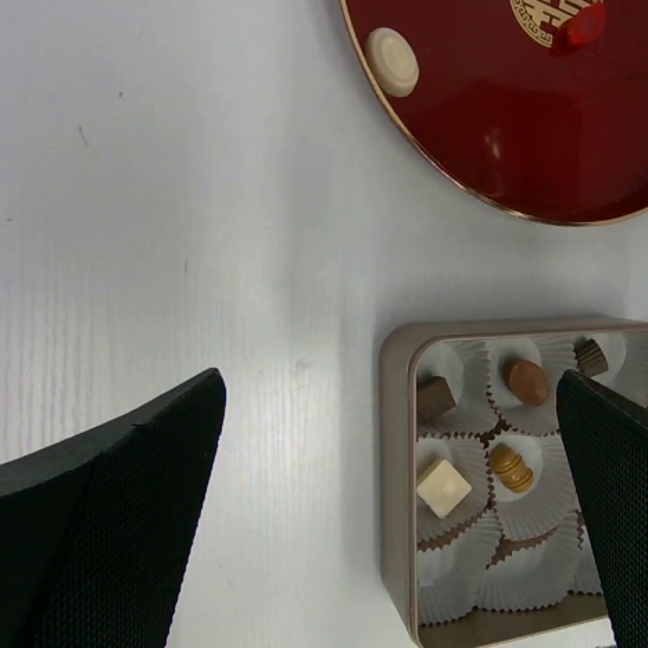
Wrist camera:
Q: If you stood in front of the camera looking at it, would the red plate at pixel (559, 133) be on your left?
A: yes
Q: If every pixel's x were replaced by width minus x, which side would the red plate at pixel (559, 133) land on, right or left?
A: left
